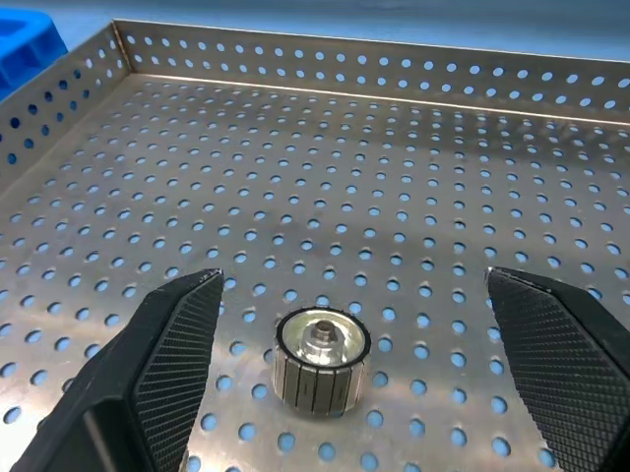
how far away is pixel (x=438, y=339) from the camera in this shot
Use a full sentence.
From the lens, pixel (x=438, y=339) is about 18 cm away.
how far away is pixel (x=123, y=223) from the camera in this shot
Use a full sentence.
From the lens, pixel (x=123, y=223) is about 23 cm away.
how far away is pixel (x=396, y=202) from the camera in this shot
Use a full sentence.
From the lens, pixel (x=396, y=202) is about 24 cm away.
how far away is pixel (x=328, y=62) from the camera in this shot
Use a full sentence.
From the lens, pixel (x=328, y=62) is about 30 cm away.
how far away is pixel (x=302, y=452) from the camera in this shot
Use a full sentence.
From the lens, pixel (x=302, y=452) is about 15 cm away.
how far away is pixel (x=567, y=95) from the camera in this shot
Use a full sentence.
From the lens, pixel (x=567, y=95) is about 28 cm away.
